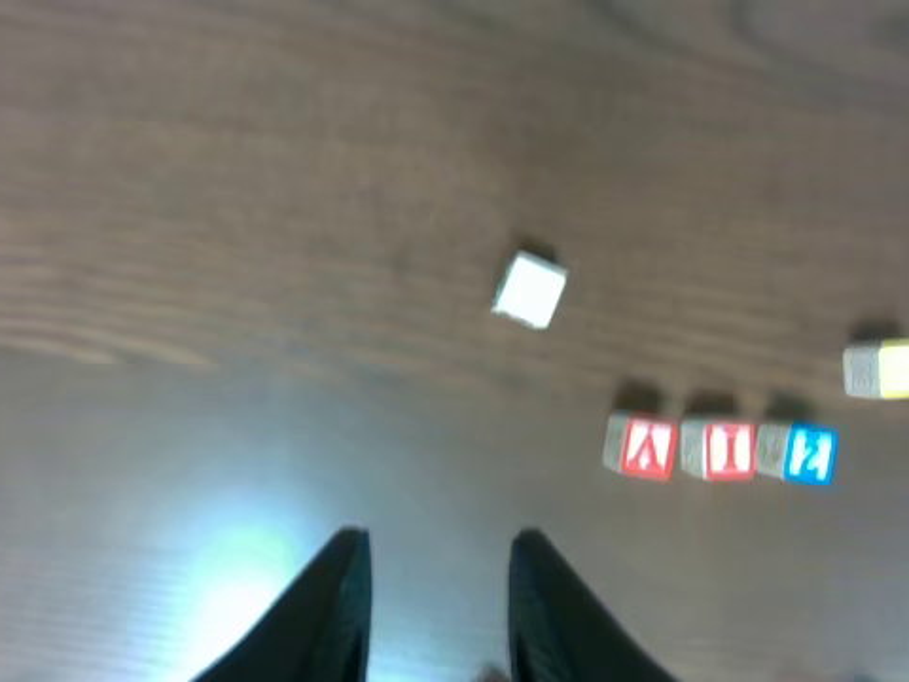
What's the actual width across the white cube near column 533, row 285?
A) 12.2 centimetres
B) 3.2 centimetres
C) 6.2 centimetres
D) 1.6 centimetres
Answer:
B) 3.2 centimetres
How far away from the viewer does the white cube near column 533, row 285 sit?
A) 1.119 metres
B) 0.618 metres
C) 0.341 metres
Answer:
C) 0.341 metres
